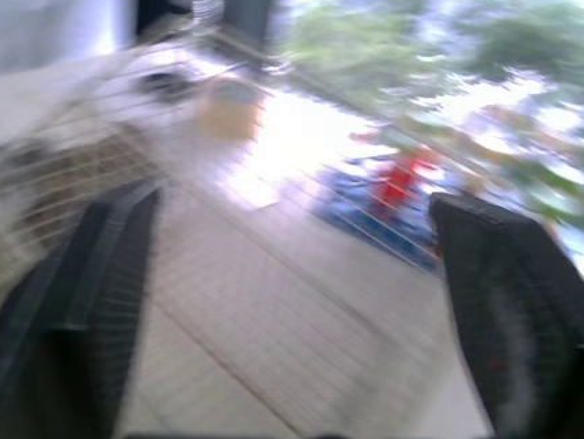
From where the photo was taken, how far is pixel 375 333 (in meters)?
0.41

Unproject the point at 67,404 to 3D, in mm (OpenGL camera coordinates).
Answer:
(-30, -24, -69)

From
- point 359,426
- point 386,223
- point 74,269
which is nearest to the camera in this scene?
point 74,269

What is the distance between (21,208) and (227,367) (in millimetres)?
192

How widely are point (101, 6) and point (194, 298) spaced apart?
66.5 cm

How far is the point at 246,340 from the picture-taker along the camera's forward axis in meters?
0.39

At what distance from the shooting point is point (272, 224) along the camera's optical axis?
1.621 ft

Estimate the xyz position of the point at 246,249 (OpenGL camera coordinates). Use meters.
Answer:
(-0.041, -0.025, -0.461)

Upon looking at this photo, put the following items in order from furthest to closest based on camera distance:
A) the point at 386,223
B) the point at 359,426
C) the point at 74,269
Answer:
the point at 386,223, the point at 359,426, the point at 74,269

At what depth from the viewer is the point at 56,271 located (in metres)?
0.07

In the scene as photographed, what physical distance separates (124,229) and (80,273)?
0.034 feet

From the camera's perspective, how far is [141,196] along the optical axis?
8.5 cm

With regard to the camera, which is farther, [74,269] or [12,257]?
[12,257]

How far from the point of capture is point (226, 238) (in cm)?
46.9

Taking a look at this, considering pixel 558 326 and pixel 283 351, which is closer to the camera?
pixel 558 326

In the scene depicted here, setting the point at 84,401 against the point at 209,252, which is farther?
the point at 209,252

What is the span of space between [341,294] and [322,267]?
0.112 ft

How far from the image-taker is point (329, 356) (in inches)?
15.16

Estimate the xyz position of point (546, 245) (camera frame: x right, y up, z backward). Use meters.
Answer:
(0.036, -0.004, -0.078)

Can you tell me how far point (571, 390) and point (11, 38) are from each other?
3.278 ft

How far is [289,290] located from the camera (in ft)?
1.41

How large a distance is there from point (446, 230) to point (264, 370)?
11.52 inches

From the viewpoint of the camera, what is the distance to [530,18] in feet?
2.77
